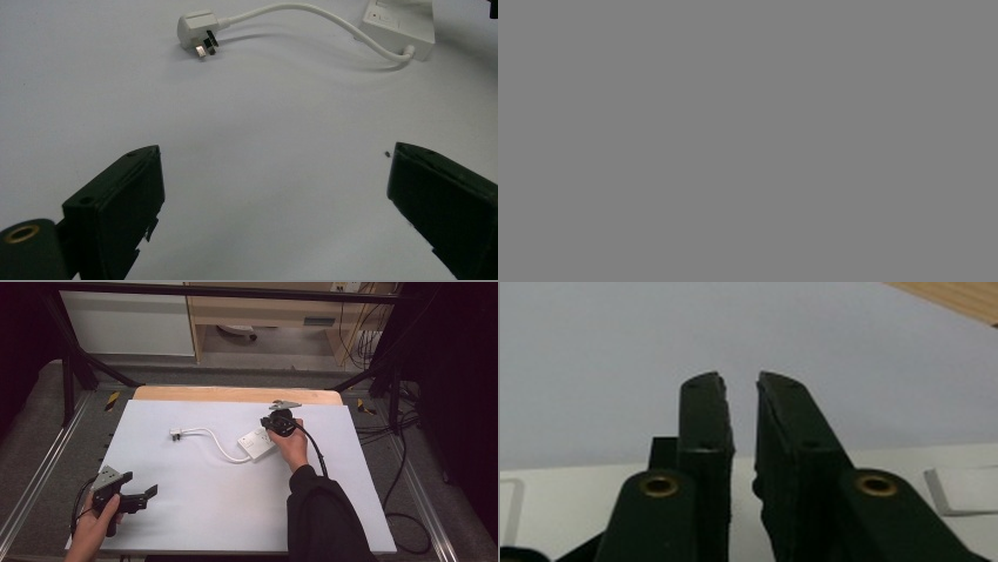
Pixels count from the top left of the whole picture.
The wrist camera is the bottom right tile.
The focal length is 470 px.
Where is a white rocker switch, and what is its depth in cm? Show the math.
Pixel: (983, 490)
Opposite edges: (982, 468), (984, 513)
Size in pixels = sqrt((984 - 982)**2 + (513 - 468)**2) = 45 px
Physical size ~ 1.3 cm
Depth = focal length * physical size / size in pixels = 470 * 1.3 / 45 = 13.6 cm
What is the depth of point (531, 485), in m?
0.136
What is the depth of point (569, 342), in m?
0.204
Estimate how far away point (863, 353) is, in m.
0.196
